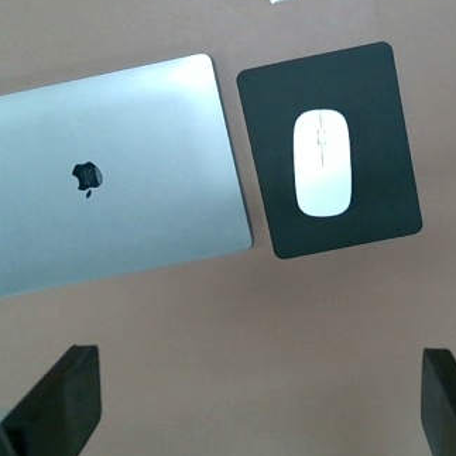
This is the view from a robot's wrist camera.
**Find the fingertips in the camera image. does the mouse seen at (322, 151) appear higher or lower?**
higher

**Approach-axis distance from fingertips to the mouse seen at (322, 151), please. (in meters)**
roughly 0.41 m

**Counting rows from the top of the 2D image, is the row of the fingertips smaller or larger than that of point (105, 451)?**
smaller

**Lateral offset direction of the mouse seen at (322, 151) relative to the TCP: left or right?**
right

